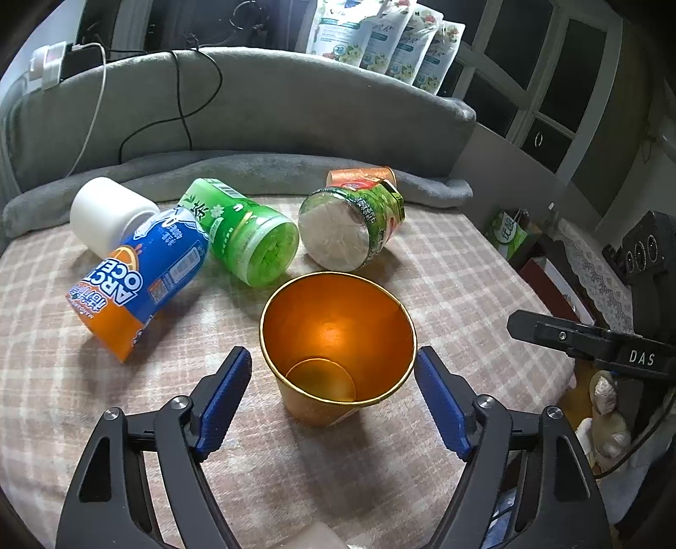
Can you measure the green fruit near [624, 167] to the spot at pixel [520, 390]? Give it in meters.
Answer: no green fruit visible
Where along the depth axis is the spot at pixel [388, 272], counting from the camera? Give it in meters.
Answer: 0.283
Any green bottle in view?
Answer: yes
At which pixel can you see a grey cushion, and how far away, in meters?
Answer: [237, 110], 0.264 metres
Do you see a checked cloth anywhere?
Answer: yes
